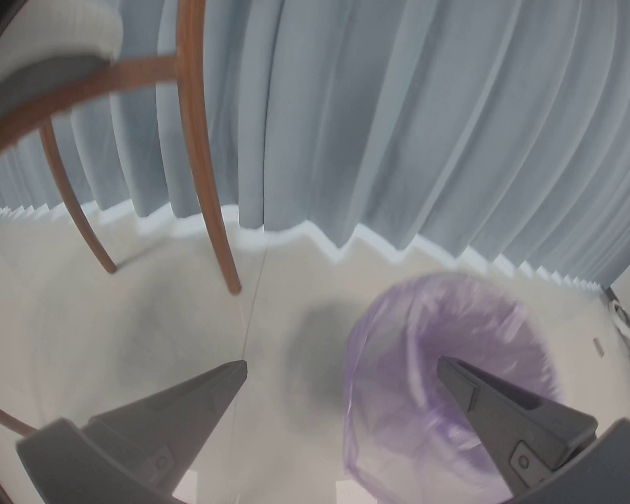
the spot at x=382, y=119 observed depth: 30.5 centimeters
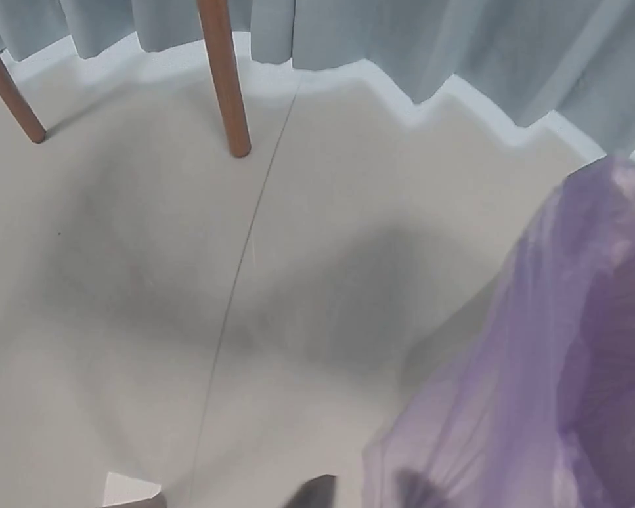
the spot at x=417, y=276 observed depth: 38.1 centimeters
